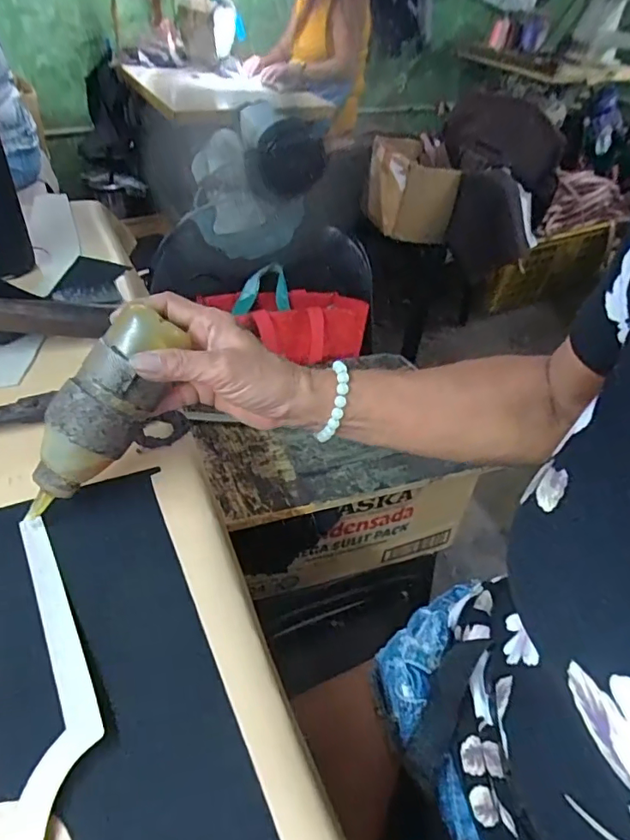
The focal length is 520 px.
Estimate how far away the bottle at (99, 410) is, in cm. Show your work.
Opposite edges: (174, 323), (26, 519)
Actual span ~ 15.0 cm
Span in pixels = sqrt((174 - 26)**2 + (519 - 323)**2) = 246 px
Depth = focal length * actual span / span in pixels = 520 * 15.0 / 246 = 31.7 cm
